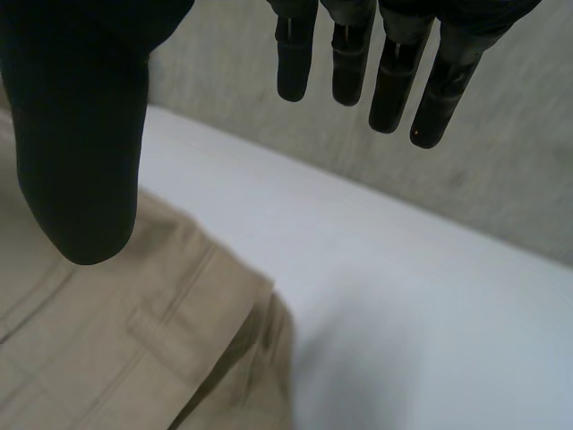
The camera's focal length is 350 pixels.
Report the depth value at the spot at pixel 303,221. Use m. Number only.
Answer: 0.54
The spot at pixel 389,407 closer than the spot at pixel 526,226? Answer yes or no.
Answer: yes
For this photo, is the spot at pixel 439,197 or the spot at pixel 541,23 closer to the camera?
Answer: spot at pixel 541,23
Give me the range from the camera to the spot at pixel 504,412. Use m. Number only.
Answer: 0.33
